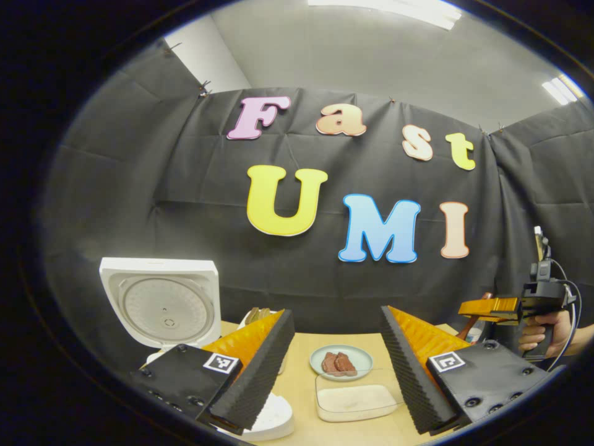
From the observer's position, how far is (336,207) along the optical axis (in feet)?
2.823

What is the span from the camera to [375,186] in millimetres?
847

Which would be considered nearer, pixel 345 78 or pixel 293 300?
pixel 293 300

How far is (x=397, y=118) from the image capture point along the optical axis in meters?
0.857

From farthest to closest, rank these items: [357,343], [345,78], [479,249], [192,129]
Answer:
[345,78], [192,129], [479,249], [357,343]

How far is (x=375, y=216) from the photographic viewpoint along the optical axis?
836 millimetres

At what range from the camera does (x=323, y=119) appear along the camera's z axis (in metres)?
0.903

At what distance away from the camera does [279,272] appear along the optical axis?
846mm

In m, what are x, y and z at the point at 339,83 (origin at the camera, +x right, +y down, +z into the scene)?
(0.403, -1.936, 1.810)

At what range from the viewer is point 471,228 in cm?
76.1

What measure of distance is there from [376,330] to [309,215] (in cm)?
71.5

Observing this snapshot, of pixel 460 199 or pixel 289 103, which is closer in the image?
pixel 460 199

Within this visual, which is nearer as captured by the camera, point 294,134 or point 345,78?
point 294,134

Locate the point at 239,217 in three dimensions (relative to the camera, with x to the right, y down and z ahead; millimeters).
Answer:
(-262, -27, 872)

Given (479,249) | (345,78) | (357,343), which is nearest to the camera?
(357,343)

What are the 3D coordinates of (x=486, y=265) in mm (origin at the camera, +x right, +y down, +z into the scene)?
(1063, 282, 715)

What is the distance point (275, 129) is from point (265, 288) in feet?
2.896

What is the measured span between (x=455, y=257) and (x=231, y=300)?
1157mm

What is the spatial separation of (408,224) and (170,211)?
1.181 m

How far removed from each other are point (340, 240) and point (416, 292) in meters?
0.486

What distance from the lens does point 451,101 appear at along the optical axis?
4.312 feet

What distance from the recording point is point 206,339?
37.7 centimetres

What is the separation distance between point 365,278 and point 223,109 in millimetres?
1320
